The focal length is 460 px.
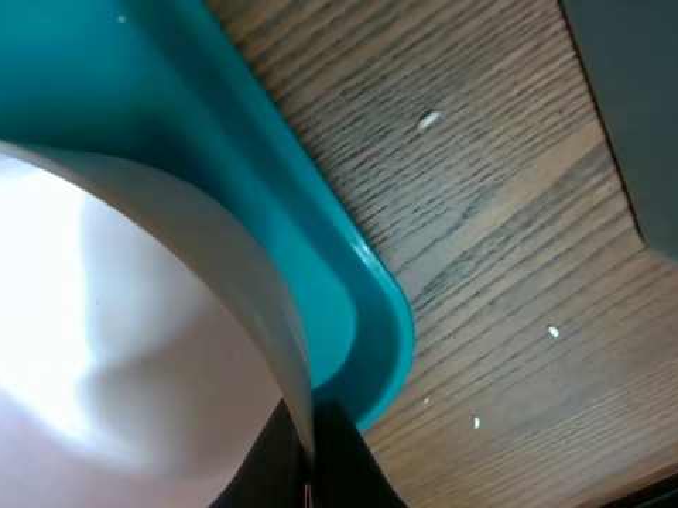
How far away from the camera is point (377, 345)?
150 millimetres

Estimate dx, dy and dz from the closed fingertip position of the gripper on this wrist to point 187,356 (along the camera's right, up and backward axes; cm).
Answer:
(-4.0, 0.3, -4.2)

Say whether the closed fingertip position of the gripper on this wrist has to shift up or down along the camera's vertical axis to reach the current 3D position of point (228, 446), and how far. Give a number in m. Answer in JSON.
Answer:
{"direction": "down", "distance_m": 0.021}

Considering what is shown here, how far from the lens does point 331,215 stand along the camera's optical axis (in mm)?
118

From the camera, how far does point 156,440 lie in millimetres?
134

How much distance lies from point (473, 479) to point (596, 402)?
6.5 cm

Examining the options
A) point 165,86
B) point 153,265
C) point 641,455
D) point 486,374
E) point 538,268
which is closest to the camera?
point 165,86

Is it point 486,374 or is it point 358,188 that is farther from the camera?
point 486,374

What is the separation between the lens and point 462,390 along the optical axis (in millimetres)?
183

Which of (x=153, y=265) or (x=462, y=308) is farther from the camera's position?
(x=462, y=308)

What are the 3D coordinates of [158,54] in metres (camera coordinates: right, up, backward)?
(-0.041, 0.046, -0.102)

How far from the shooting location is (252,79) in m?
0.098

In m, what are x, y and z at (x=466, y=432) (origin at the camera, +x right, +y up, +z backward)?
(0.054, -0.076, -0.197)

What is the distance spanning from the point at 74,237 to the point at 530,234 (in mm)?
135

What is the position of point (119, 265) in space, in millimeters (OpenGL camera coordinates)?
(-62, -3, -127)

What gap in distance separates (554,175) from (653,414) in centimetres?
13.8

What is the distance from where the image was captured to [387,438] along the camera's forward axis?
19.2 cm

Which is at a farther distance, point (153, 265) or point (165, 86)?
point (153, 265)

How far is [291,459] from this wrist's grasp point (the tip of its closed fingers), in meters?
0.029

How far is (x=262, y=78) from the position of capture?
0.112 metres

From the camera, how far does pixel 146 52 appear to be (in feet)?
0.334

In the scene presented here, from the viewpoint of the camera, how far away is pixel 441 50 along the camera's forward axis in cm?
11.5

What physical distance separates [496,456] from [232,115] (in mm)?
187

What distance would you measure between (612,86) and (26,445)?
0.185 metres

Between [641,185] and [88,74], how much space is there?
0.148 meters

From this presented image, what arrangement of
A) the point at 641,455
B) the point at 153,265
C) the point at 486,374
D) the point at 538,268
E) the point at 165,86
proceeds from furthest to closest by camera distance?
the point at 641,455, the point at 486,374, the point at 538,268, the point at 153,265, the point at 165,86

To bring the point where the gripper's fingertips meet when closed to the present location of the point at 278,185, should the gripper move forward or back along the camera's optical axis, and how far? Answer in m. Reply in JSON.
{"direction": "forward", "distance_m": 0.024}
